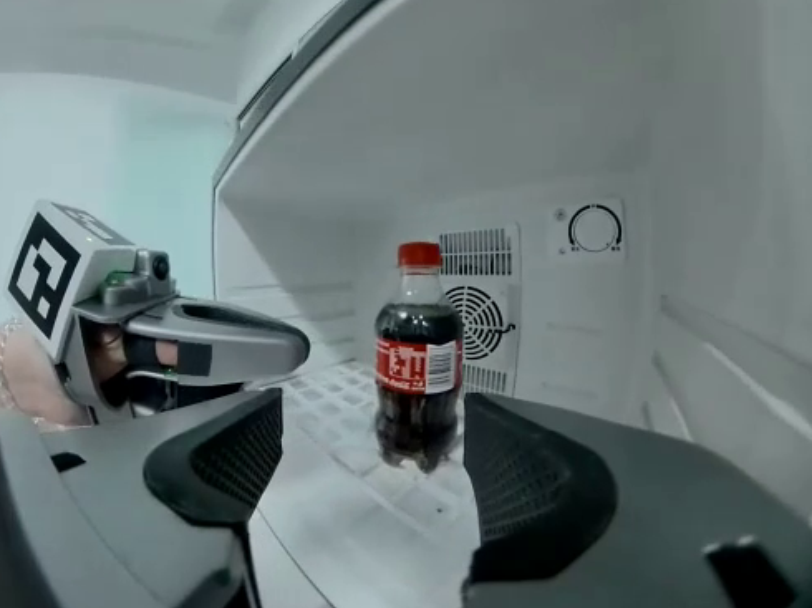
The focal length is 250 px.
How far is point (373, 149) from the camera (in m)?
0.162
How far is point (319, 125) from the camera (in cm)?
13.1
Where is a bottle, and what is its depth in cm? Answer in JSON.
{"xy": [420, 325], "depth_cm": 14.9}
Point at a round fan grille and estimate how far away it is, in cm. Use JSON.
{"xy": [481, 317], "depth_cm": 24.0}
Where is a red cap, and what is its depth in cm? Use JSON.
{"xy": [415, 252], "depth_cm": 15.9}
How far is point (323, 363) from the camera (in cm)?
34.6
